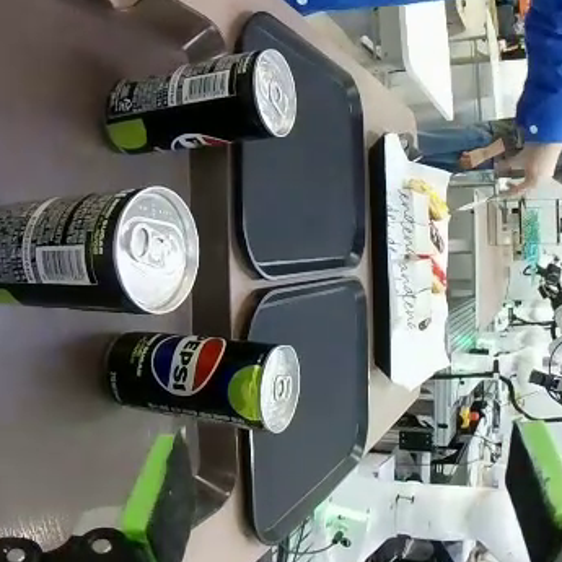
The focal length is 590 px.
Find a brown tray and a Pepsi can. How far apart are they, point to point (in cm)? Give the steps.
Brown tray: pixel (12, 54), depth ≈ 29.2 cm
Pepsi can: pixel (240, 383), depth ≈ 31.3 cm
Offset across the image ≈ 22.7 cm
Depth offset = 31.3 - 29.2 = 2.1 cm
Distance = sqrt(offset across the image^2 + depth offset^2) = sqrt(22.7^2 + 2.1^2) = 22.8 cm
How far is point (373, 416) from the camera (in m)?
0.86
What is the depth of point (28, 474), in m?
0.29
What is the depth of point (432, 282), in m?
1.05
